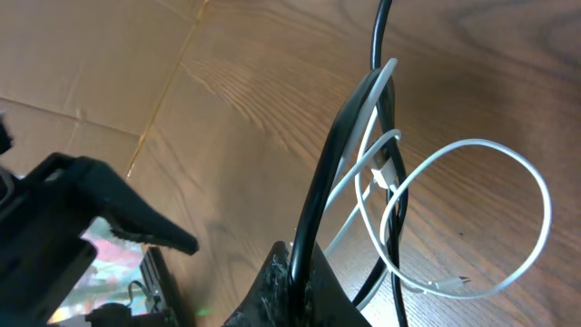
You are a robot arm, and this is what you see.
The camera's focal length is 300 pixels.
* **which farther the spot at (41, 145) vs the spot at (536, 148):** spot at (41, 145)
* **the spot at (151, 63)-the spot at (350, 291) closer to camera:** spot at (350, 291)
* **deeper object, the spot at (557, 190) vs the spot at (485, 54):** spot at (485, 54)
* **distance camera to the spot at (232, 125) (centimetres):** 60.3
